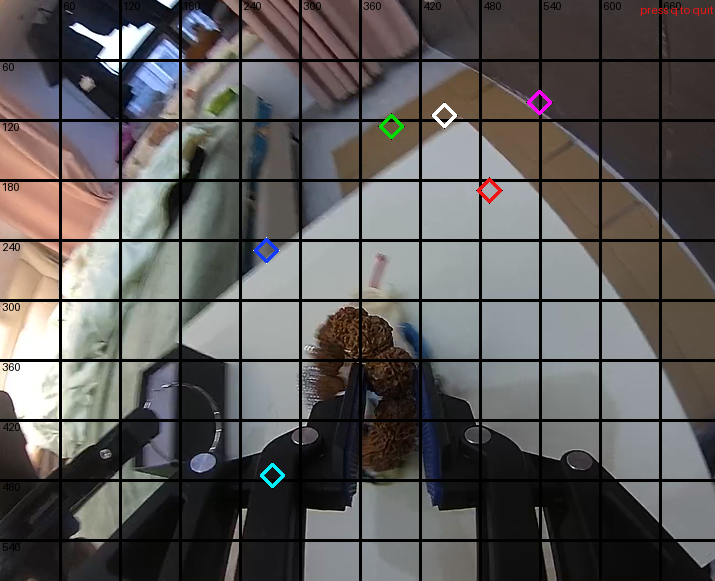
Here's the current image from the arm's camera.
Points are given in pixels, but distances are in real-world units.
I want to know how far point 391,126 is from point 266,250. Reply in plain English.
About 75.9 cm, straight-line.

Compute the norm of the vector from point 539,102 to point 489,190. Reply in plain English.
Approximately 83.4 cm.

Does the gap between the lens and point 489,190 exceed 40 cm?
No

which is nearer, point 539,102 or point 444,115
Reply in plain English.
Point 539,102 is nearer.

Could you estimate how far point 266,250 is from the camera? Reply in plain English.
It's about 78.0 cm away.

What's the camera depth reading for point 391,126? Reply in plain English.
Close to 118.9 cm.

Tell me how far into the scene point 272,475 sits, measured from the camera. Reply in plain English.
6.6 cm.

